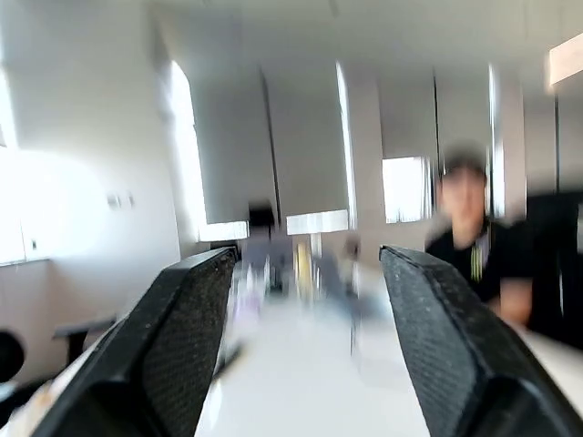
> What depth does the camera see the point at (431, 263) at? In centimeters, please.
7 cm
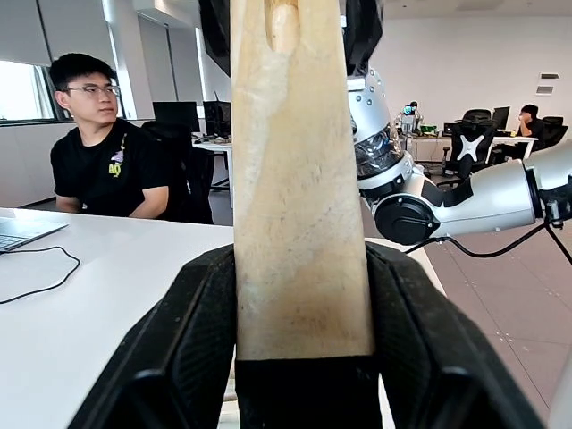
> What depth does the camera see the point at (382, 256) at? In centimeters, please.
7 cm
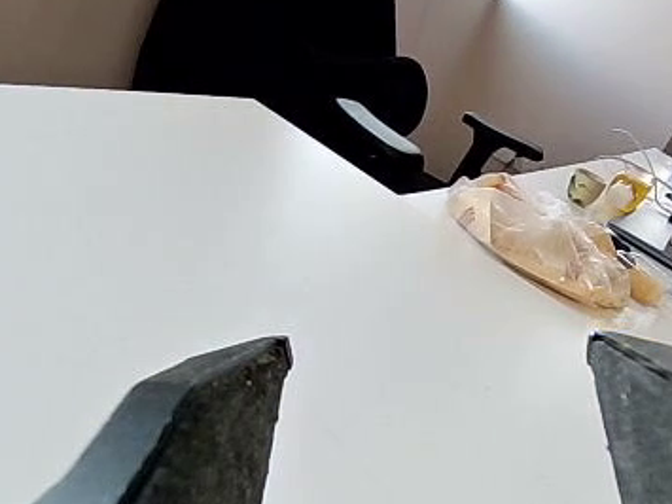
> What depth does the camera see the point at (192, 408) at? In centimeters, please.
7 cm
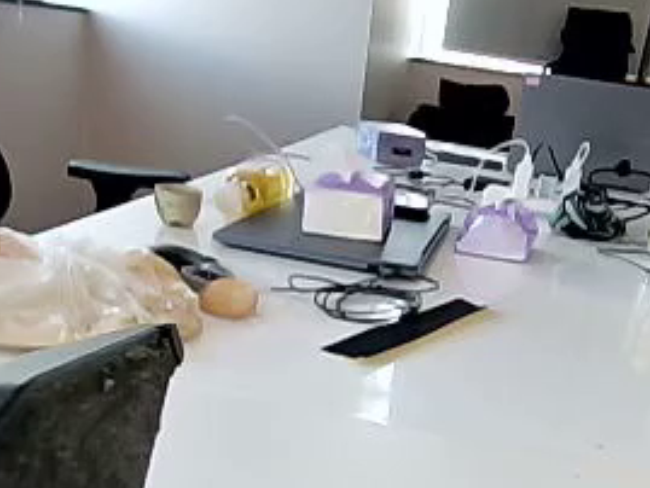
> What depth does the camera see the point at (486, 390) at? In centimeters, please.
54 cm
